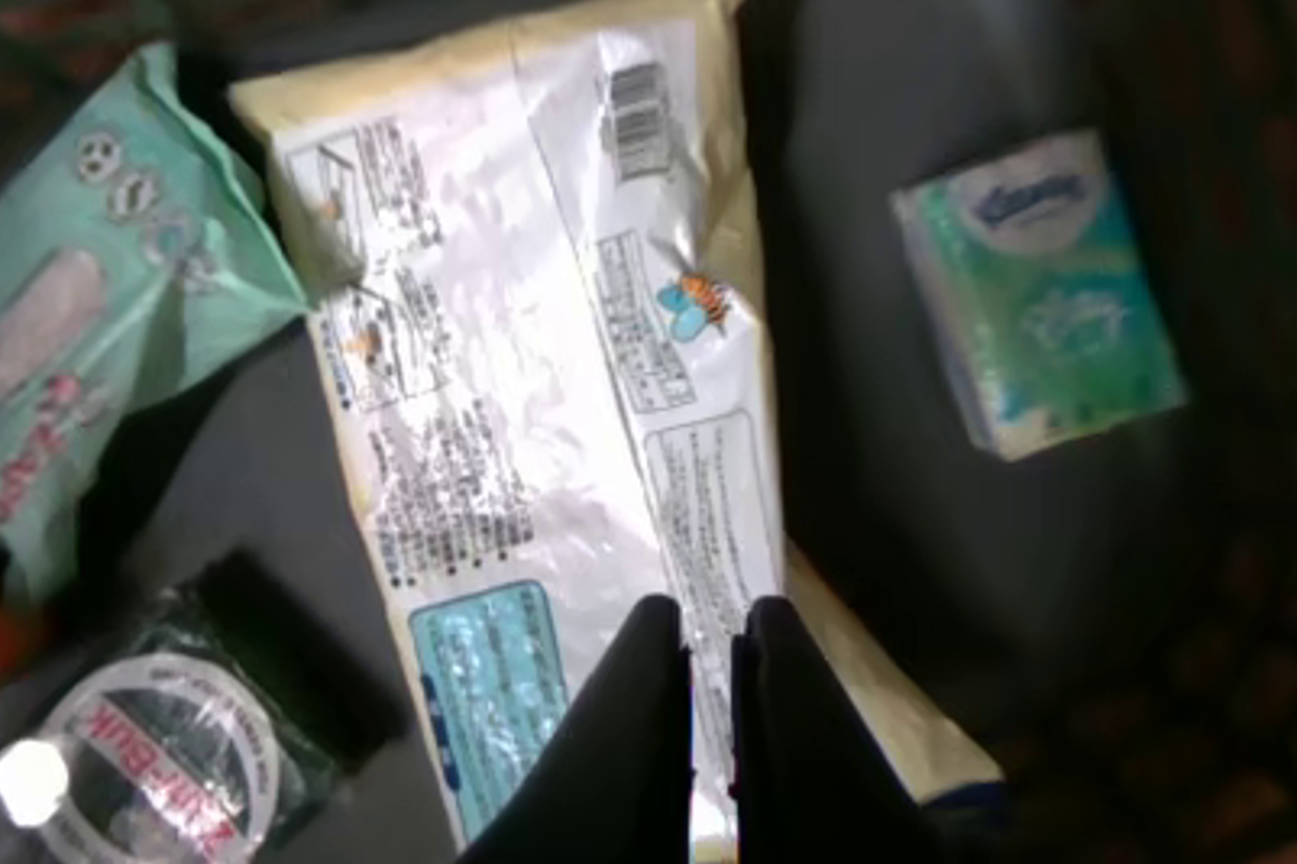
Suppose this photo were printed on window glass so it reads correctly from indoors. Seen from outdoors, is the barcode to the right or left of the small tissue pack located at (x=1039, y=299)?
right
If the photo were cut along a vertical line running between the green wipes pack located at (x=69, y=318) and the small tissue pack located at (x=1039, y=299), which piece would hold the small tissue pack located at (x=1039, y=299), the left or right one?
right
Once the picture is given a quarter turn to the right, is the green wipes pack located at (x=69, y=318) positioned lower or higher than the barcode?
higher
